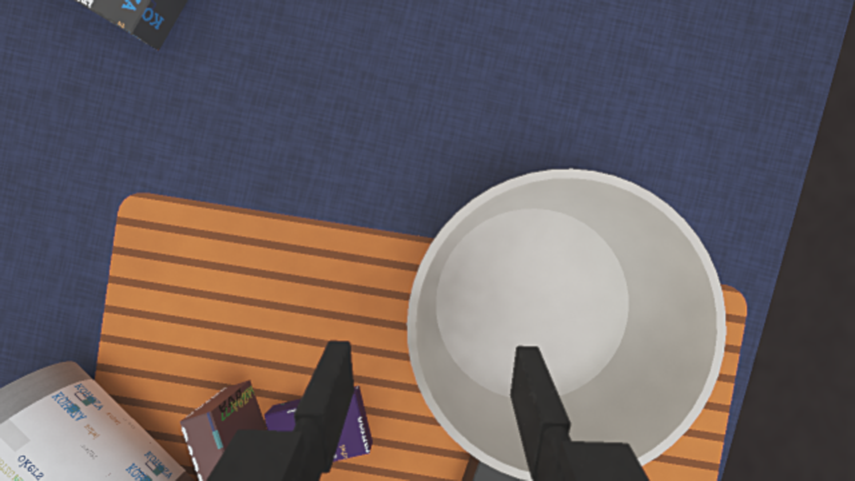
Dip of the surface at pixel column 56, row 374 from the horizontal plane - 89°
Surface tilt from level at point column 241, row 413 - 90°
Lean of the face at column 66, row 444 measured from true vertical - 33°
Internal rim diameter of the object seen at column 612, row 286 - 13.5 cm
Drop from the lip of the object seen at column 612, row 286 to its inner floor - 5.2 cm
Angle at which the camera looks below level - 89°
